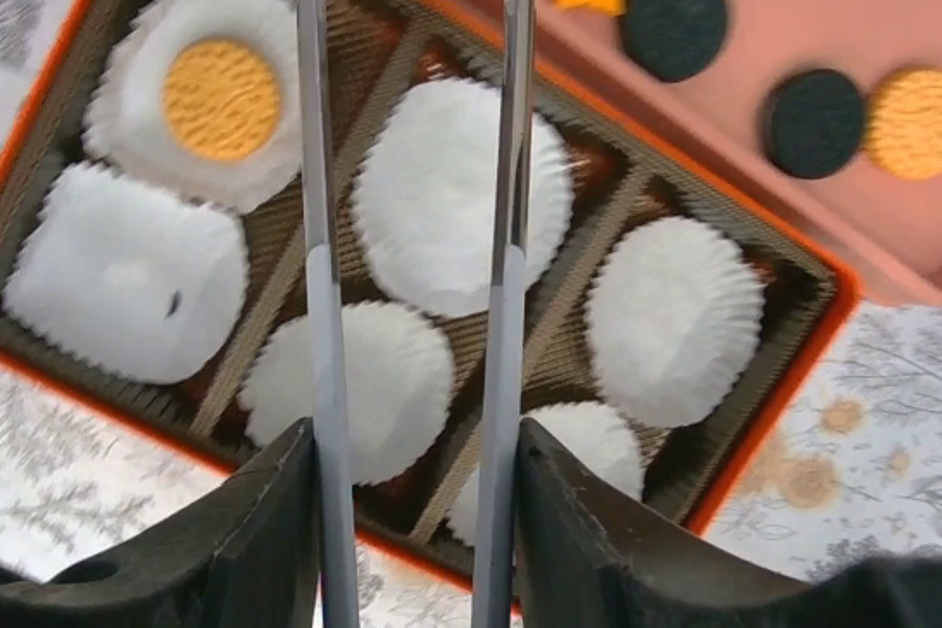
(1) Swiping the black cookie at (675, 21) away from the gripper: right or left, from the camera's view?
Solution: right
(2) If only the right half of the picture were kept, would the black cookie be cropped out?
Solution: no
